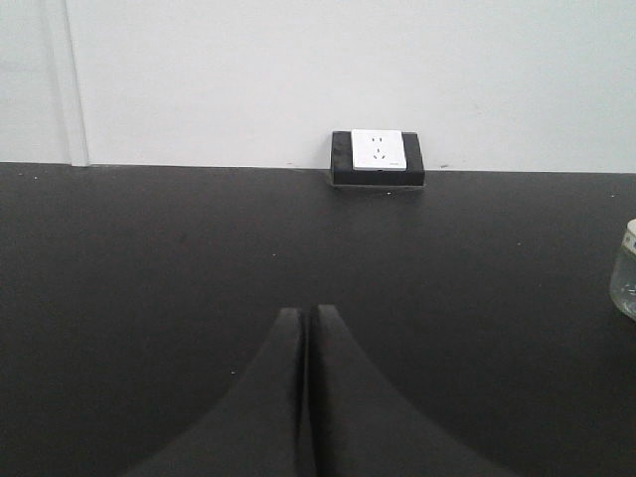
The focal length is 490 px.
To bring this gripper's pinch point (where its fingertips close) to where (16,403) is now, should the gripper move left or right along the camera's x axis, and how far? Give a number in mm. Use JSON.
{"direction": "left", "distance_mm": 198}

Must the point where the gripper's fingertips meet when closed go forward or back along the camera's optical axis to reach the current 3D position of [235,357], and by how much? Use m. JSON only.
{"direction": "forward", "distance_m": 0.268}

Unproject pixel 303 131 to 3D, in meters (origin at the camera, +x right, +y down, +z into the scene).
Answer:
(-0.005, -0.151, 0.853)

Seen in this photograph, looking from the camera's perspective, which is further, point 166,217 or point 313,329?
point 166,217

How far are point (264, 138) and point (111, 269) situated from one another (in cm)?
41.4

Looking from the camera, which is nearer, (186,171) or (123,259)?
(123,259)

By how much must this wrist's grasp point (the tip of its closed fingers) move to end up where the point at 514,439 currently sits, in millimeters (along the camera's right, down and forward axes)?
(133, 112, 196)

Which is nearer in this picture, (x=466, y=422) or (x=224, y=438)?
(x=224, y=438)

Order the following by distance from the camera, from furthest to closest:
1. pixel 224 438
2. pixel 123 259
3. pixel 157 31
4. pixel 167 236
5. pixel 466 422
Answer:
1. pixel 157 31
2. pixel 167 236
3. pixel 123 259
4. pixel 466 422
5. pixel 224 438

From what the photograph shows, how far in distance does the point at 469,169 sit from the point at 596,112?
22.7 cm

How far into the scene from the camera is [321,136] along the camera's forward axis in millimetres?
856

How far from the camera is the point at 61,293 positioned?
0.471 meters

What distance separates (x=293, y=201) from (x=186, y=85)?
0.286 m

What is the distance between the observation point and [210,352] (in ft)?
1.289

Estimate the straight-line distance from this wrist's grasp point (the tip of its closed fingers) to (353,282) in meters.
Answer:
0.385

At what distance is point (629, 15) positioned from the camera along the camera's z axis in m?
0.778

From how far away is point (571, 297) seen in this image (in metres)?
0.480

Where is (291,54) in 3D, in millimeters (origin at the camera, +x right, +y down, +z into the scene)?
(-24, -268, 801)

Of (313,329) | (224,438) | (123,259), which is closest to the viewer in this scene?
(224,438)

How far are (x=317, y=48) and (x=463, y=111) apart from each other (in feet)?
0.891

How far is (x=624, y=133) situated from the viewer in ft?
2.813

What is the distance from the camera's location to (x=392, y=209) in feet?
2.290

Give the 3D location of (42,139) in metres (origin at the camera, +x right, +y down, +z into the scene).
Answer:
(-0.458, -0.136, 0.854)

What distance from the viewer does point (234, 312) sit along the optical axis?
446mm

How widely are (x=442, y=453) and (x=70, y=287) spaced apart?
0.488 metres

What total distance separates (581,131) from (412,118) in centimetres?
29.6

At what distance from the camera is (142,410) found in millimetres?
334
